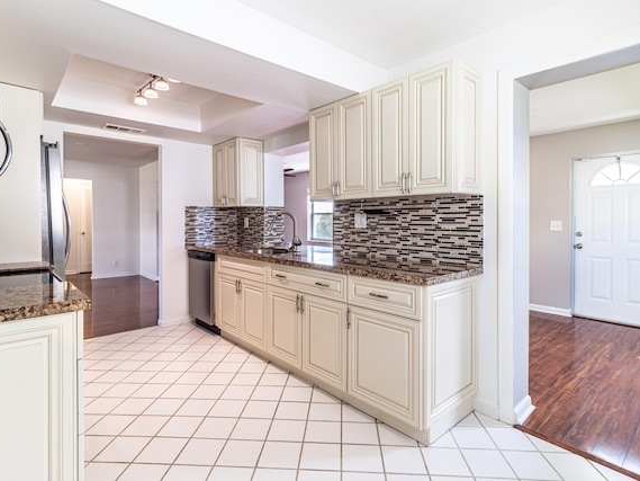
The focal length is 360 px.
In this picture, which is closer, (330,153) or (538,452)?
(538,452)

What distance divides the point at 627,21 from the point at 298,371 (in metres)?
2.76

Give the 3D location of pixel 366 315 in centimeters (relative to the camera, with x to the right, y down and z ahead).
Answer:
(27, 44, 212)

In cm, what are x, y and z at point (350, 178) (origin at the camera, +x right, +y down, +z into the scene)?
(22, -44, 261)

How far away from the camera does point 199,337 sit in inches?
148

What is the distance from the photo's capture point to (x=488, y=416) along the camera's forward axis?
2181mm

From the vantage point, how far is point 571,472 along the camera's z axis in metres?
1.66

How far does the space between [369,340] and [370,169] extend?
112cm

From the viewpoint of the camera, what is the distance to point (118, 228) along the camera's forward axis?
7.82 metres

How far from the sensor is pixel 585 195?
4.32 meters

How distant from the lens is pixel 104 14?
1.66 metres

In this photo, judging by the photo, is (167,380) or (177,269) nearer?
(167,380)

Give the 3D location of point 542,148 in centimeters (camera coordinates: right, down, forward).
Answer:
(286, -118, 457)

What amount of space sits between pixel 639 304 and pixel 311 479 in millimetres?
4275

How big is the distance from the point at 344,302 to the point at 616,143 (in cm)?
394

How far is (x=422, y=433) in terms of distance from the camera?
1917mm

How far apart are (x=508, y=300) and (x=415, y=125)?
118 centimetres

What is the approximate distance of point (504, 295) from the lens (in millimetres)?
2120

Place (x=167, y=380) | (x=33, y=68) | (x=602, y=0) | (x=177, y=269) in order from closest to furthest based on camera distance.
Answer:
(x=602, y=0)
(x=33, y=68)
(x=167, y=380)
(x=177, y=269)

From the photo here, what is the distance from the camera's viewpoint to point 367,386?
2130mm

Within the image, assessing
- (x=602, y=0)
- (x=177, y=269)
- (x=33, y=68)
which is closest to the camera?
(x=602, y=0)

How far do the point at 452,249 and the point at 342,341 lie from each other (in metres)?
0.94

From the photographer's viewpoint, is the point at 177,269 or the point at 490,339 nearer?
the point at 490,339
